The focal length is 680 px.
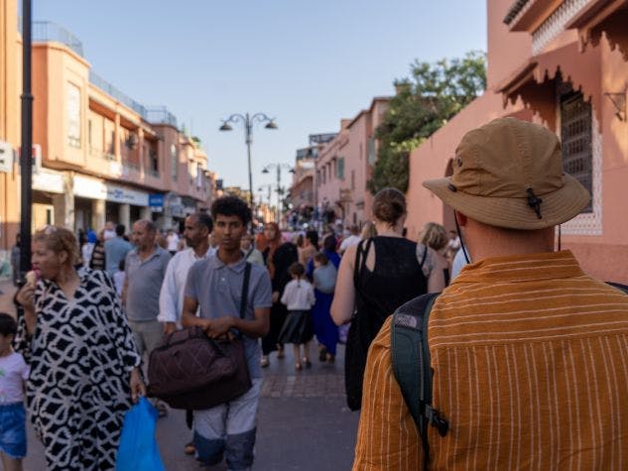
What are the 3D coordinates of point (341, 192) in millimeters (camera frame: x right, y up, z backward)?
(1973, 3033, -48075)

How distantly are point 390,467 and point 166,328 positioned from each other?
15.1 feet

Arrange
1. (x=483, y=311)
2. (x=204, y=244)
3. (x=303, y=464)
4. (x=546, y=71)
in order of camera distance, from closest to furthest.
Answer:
(x=483, y=311), (x=303, y=464), (x=204, y=244), (x=546, y=71)

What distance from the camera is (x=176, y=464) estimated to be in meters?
5.26

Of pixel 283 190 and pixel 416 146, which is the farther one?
pixel 283 190

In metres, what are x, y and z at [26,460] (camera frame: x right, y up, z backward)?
(-2.31, -1.81, -5.42)

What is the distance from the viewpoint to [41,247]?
3.96 meters

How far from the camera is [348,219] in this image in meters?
47.8

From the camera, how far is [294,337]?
9100 millimetres

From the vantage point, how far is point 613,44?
6921mm

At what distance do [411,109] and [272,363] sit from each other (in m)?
23.4

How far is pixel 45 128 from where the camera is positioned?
25752mm

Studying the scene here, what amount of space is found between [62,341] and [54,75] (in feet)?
79.4

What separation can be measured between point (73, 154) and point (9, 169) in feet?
31.3

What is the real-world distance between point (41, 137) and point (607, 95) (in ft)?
74.7

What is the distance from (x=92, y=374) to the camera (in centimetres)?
406

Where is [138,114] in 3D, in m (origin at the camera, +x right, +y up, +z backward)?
(-9.95, 6.85, -38.22)

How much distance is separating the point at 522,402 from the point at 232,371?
291cm

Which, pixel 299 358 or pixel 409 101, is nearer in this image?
pixel 299 358

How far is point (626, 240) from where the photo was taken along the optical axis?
776 centimetres

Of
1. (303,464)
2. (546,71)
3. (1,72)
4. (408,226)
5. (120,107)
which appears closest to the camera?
(303,464)

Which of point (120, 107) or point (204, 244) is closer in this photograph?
point (204, 244)

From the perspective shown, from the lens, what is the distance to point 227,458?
422cm
